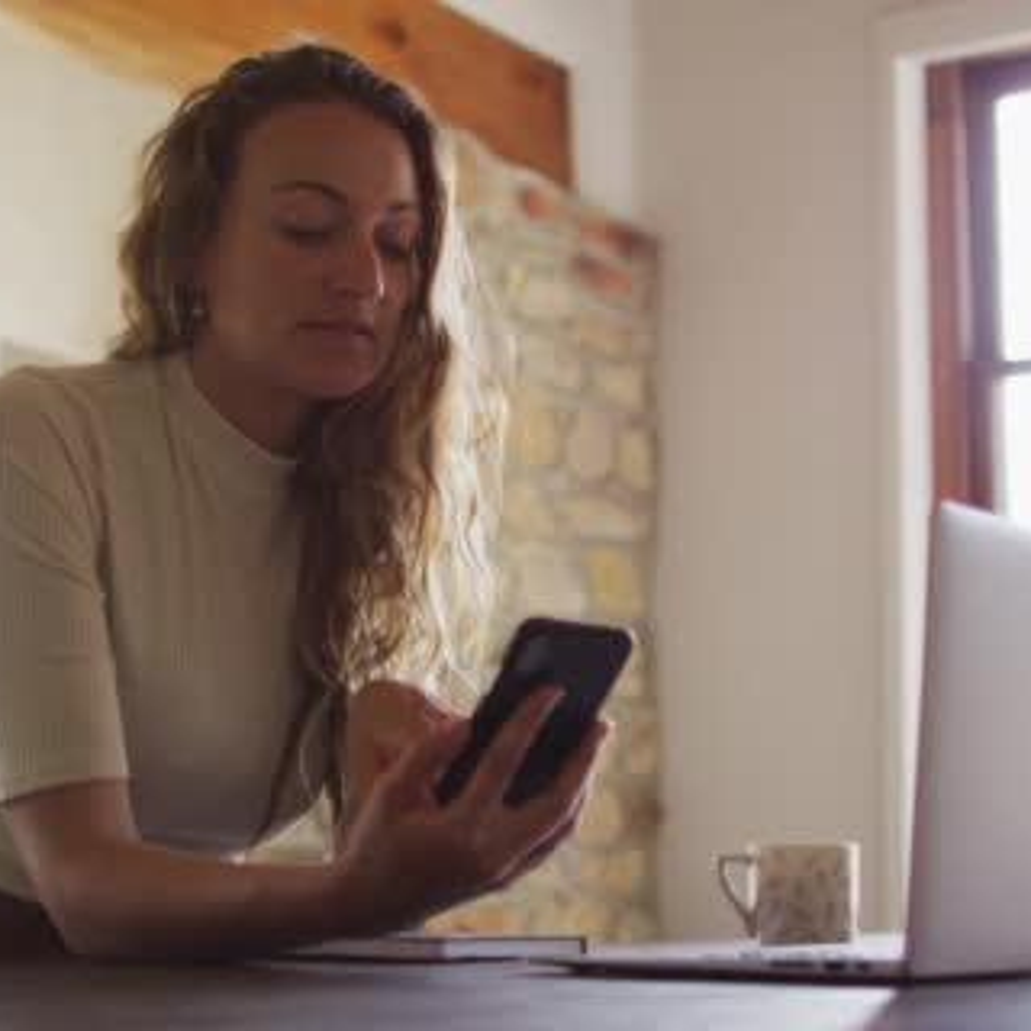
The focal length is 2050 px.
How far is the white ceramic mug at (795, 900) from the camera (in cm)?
157.9
